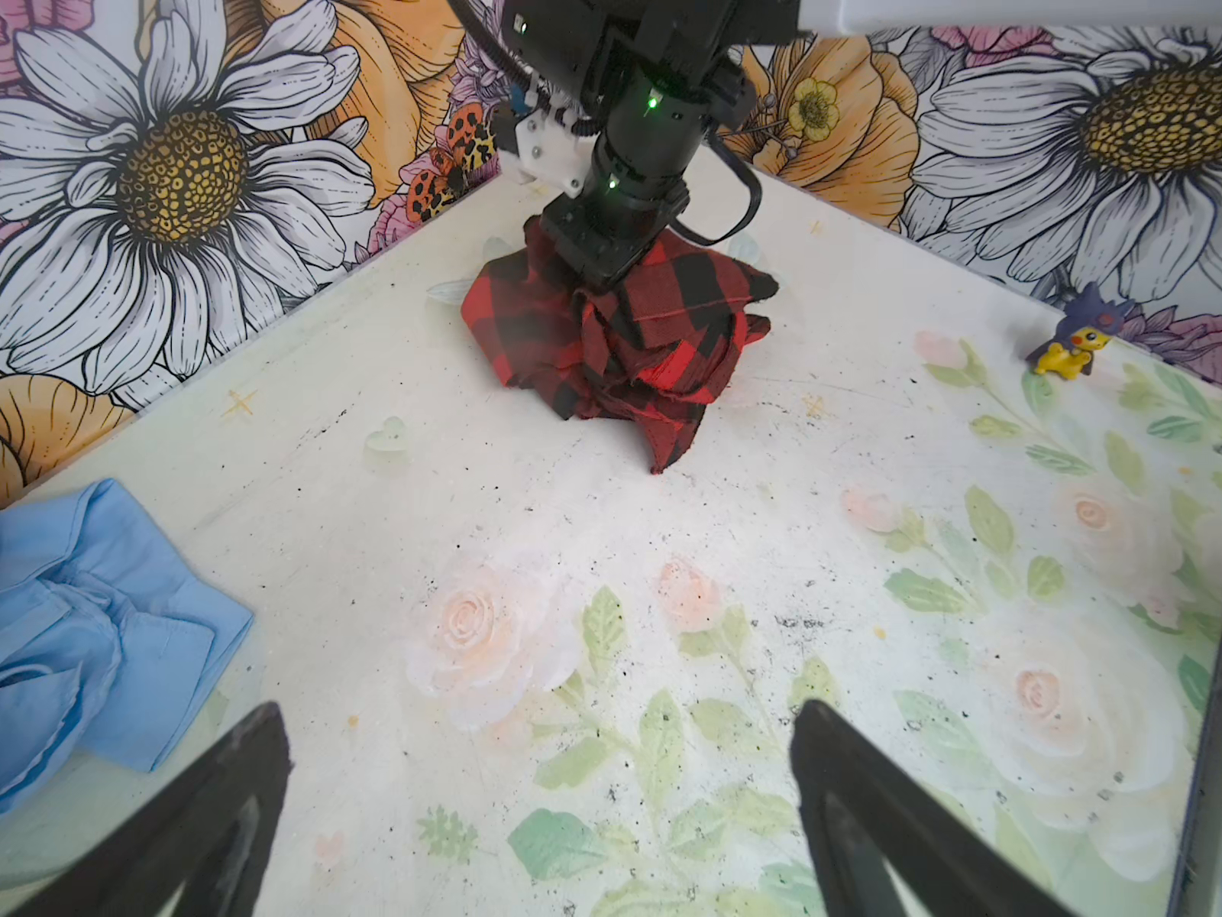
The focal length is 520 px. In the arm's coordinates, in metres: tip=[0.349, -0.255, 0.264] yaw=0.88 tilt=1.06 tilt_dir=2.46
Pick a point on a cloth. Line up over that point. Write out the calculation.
Cloth: at (634, 351)
Spot straight below the gripper: (551, 791)
Error right in the image: about 0.067 m
Error up in the image: about 0.251 m
Image right, in the arm's axes = (cos(yaw), sin(yaw)) = (cos(0.88), sin(0.88)) = (0.637, 0.771)
Image up, in the arm's axes = (-sin(yaw), cos(yaw)) = (-0.771, 0.637)
Move = error right * image right + error up * image up = 0.067 * (0.637, 0.771) + 0.251 * (-0.771, 0.637) = (-0.151, 0.212) m
Target = tip + move = (0.349, -0.255) + (-0.151, 0.212) = (0.198, -0.043) m
Distance to move = sqrt((-0.151)^2 + 0.212^2) = 0.260 m
Lined up before moving (within 0.02 m)? 0.260 >= 0.02, so no
